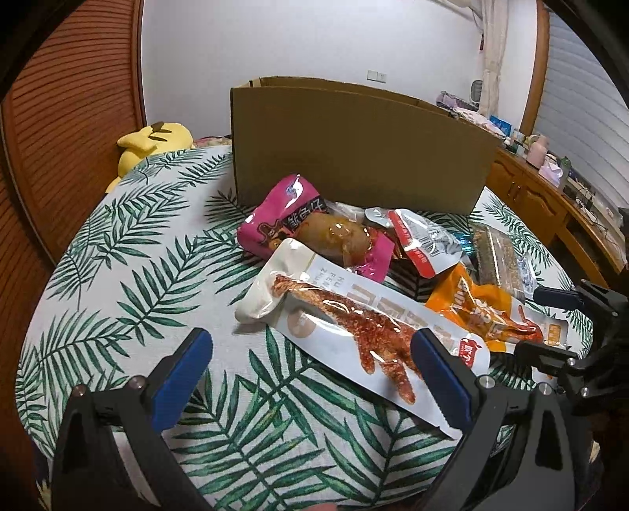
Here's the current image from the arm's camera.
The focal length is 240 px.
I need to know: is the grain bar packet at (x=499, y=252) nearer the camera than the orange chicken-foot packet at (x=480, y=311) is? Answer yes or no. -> No.
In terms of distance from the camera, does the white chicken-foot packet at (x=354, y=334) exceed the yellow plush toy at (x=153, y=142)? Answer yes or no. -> No.
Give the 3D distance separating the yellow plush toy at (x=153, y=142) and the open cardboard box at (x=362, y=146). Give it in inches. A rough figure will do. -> 35
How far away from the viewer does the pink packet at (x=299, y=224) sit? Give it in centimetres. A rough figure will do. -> 19
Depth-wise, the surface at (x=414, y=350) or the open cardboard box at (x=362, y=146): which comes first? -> surface at (x=414, y=350)
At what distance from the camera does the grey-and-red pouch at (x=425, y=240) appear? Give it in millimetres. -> 182
